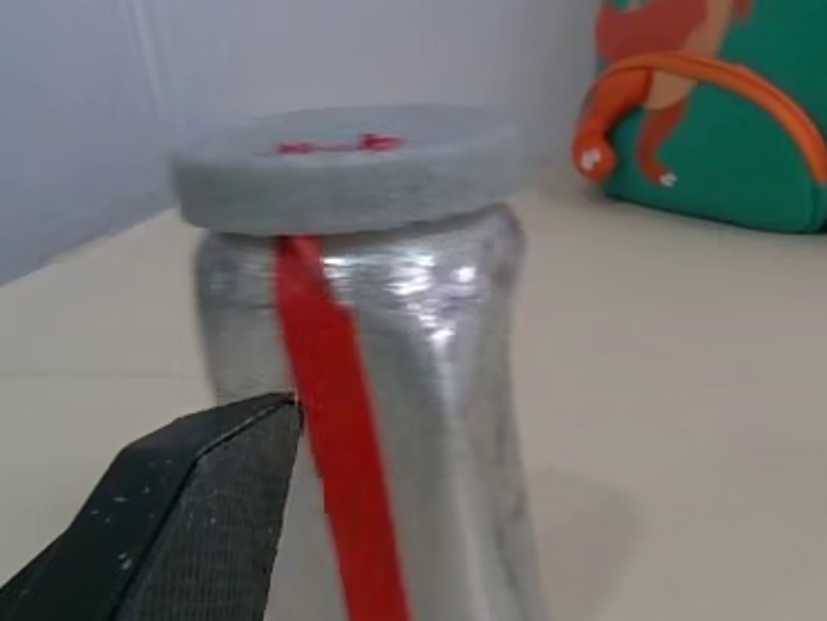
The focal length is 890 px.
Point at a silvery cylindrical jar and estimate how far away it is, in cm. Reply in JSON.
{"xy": [363, 249], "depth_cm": 12.3}
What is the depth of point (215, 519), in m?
0.08
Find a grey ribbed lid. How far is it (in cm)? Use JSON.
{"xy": [302, 170], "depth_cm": 12.0}
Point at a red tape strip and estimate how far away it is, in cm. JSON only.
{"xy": [327, 365], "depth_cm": 12.5}
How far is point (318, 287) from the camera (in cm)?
12.2
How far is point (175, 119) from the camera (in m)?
0.78
